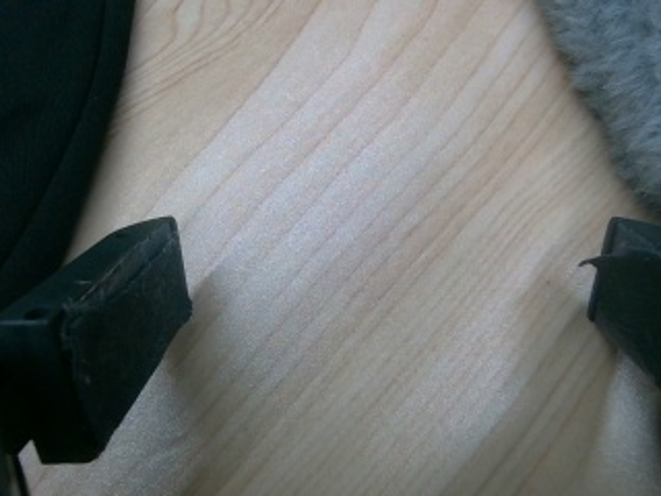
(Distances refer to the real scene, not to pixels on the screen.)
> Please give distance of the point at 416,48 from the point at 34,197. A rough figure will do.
Around 4 in, point to point.
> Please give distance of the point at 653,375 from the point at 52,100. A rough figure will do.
Around 6 in, point to point.
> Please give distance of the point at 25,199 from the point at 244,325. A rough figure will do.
Around 2 in, point to point.
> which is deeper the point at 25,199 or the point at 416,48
The point at 416,48, I'd say.
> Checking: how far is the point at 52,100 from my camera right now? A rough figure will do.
Somewhere near 4 in.
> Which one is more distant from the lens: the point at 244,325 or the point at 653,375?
I'd go with the point at 244,325.
